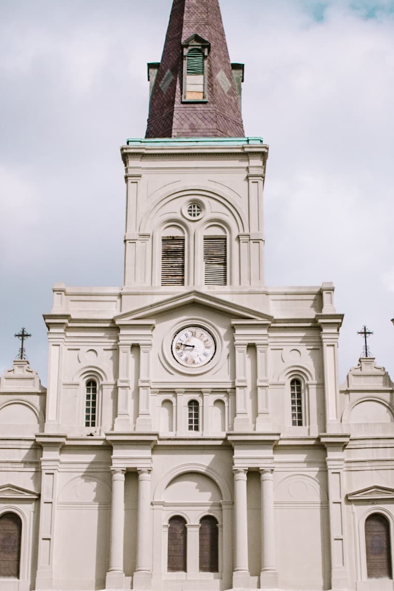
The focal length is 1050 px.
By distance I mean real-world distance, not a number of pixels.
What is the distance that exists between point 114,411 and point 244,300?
6.21 metres

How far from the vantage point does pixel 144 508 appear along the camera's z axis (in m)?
34.4

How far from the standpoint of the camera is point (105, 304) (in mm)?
38265

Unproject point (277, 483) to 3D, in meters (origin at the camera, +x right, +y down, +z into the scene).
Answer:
(2.76, 6.42, 35.55)

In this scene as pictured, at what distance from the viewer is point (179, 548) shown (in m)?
35.2

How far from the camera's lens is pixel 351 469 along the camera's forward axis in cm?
3596

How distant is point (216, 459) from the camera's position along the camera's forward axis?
3588 cm

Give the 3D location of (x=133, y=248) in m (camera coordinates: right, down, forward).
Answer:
(-2.33, -1.73, 39.17)

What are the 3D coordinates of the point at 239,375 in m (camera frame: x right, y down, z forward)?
(1.50, 2.79, 36.72)

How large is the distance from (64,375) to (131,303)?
3.57 metres

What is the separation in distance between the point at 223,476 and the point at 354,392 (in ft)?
18.3

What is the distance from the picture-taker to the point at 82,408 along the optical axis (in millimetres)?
36930

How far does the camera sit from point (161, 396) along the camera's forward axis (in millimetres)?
36800

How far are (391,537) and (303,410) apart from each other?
5300 millimetres

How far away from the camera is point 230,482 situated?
35546mm

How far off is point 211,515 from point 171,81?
18463 millimetres

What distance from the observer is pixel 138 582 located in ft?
110

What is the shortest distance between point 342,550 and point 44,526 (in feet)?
32.8
